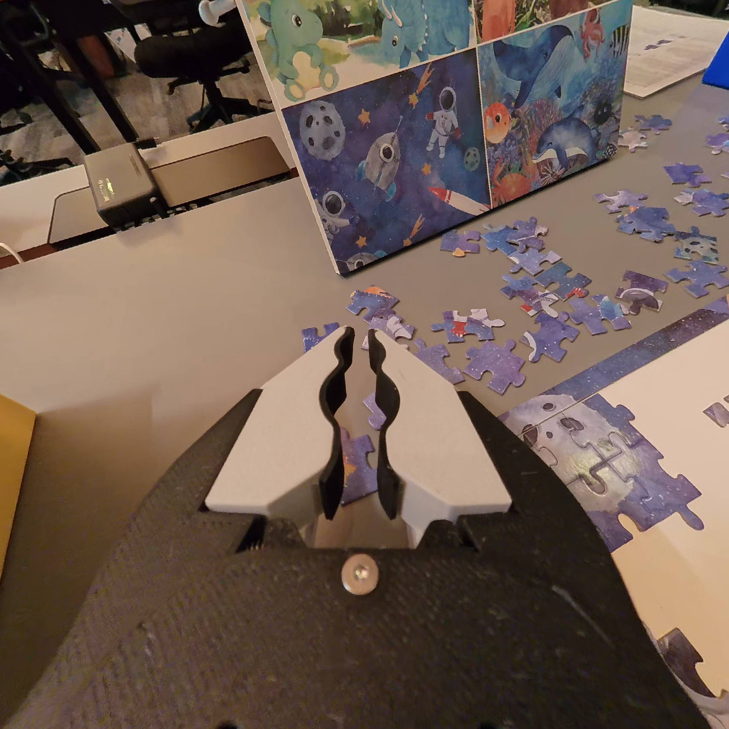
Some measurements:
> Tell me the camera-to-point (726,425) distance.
It's roughly 6.7 in from the lens.
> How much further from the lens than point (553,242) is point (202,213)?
It's 2.4 in deeper.
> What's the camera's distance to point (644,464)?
I'd estimate 6.5 in.
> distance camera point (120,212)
Roughly 12.1 in.
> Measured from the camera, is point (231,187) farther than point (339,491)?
yes
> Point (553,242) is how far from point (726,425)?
It's about 6.5 in.
